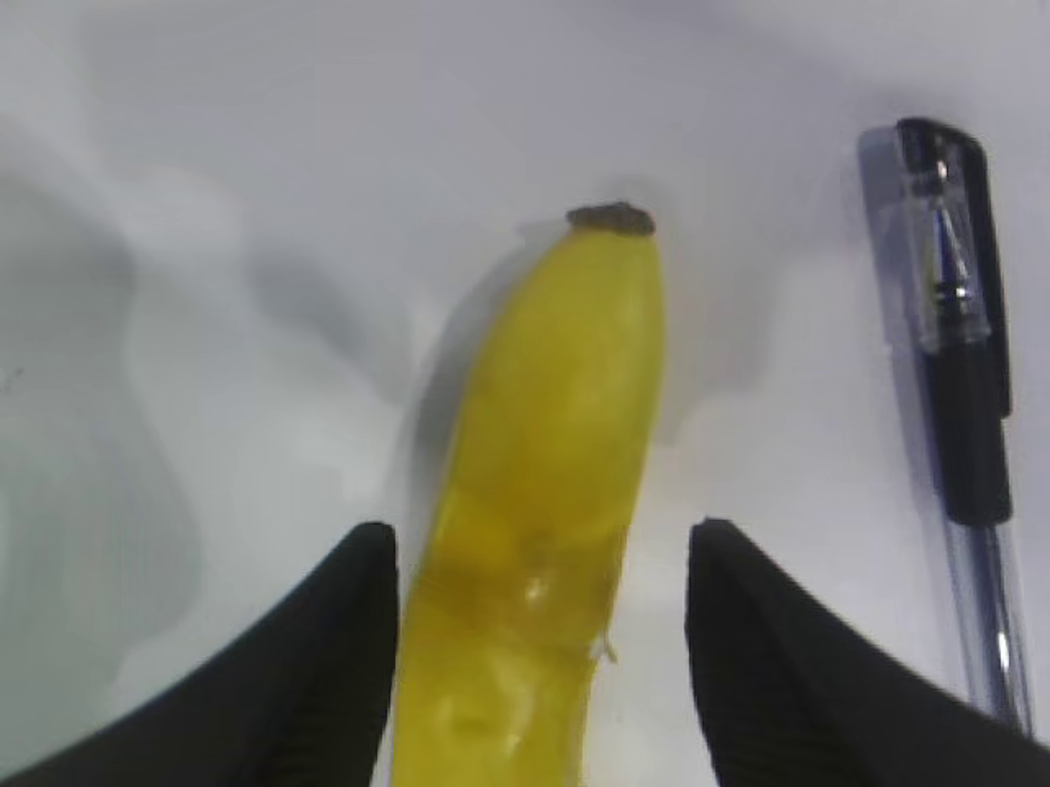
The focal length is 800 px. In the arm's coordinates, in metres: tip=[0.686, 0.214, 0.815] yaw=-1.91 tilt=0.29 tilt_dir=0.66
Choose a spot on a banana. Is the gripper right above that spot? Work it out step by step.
Banana: pixel (550, 494)
Where the gripper would land: (549, 562)
Offset right in the picture: about 0.000 m
Offset up in the picture: about 0.010 m
Picture right, in the arm's axes = (cos(yaw), sin(yaw)) = (cos(-1.91), sin(-1.91)) = (-0.333, -0.943)
Picture up, in the arm's axes = (-sin(yaw), cos(yaw)) = (0.943, -0.333)
Move = offset right * picture right + offset up * picture up = 0.000 * (-0.333, -0.943) + 0.010 * (0.943, -0.333) = (0.009, -0.003) m
Target = tip + move = (0.686, 0.214) + (0.009, -0.003) = (0.695, 0.211) m
Length of the move = sqrt(0.009^2 + (-0.003)^2) = 0.009 m
Lined up (within 0.02 m)? 0.009 < 0.02, so yes
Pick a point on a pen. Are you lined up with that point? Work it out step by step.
Pen: pixel (960, 427)
Where the gripper would land: (549, 562)
Offset right in the picture: about 0.064 m
Offset up in the picture: about 0.018 m
Picture right, in the arm's axes = (cos(yaw), sin(yaw)) = (cos(-1.91), sin(-1.91)) = (-0.333, -0.943)
Picture up, in the arm's axes = (-sin(yaw), cos(yaw)) = (0.943, -0.333)
Move = offset right * picture right + offset up * picture up = 0.064 * (-0.333, -0.943) + 0.018 * (0.943, -0.333) = (-0.004, -0.066) m
Target = tip + move = (0.686, 0.214) + (-0.004, -0.066) = (0.682, 0.148) m
Length of the move = sqrt((-0.004)^2 + (-0.066)^2) = 0.066 m
Lined up (within 0.02 m)? 0.066 >= 0.02, so no
